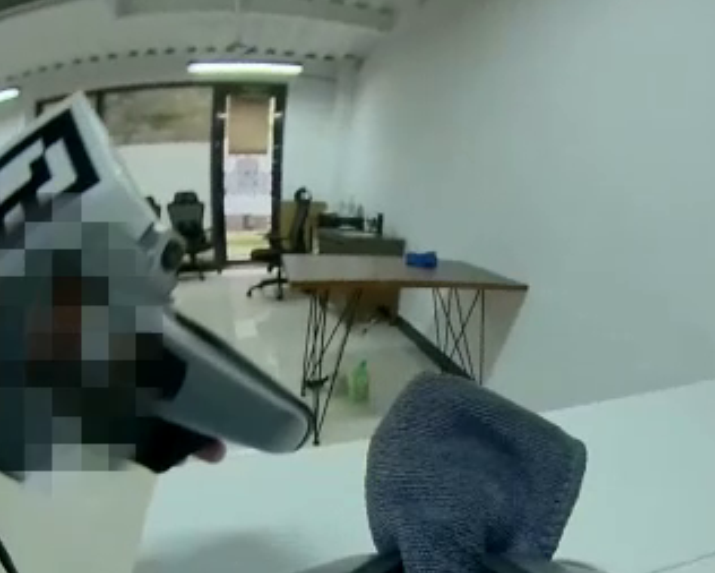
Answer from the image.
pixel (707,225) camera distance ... 64.5 cm
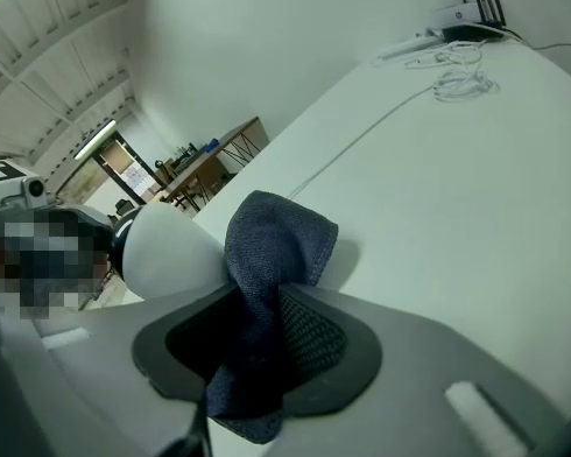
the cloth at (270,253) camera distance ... 11.7 cm
